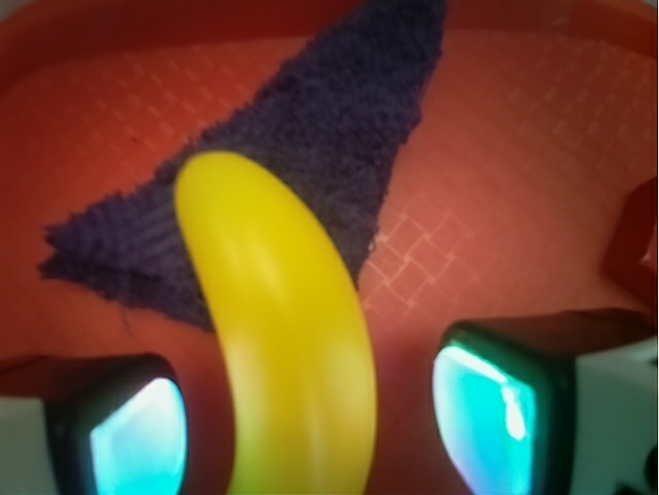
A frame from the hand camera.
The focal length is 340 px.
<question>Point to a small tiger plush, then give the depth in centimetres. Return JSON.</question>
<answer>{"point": null, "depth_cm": null}</answer>
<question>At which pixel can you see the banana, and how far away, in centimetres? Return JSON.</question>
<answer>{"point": [283, 330], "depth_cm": 5.4}</answer>
